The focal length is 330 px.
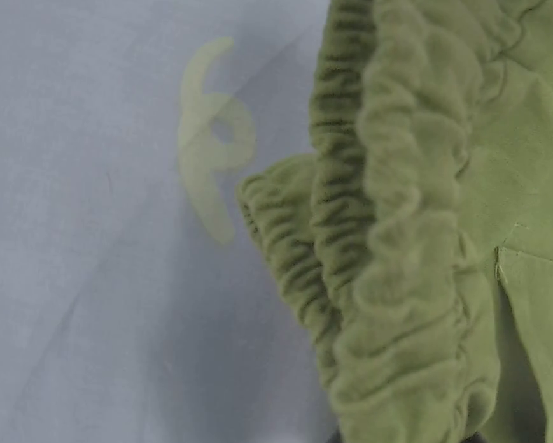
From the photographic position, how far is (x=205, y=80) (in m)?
0.091

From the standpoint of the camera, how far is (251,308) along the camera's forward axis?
0.096 m

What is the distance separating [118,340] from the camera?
0.282 ft

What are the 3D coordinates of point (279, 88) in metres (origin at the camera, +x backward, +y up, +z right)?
(-0.097, 0.039, -0.001)

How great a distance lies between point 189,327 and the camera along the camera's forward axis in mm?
92

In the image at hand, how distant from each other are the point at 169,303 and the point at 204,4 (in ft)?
0.267

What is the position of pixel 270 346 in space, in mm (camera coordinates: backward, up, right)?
(-98, -37, -3)

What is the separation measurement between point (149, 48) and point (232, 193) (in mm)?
45

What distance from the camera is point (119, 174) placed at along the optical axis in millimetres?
86

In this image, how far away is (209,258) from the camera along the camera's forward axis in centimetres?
9.3

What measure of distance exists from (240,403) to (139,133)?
0.080 m

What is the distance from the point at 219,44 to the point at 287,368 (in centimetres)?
9.7

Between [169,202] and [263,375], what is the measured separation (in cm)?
5.6

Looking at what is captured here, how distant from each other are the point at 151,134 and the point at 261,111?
0.100 ft

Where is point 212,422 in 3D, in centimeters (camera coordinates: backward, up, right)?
(-9.3, -5.8, -2.3)

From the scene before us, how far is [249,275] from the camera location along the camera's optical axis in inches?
3.79

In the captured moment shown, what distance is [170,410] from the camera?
90 millimetres

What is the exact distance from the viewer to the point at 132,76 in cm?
8.5
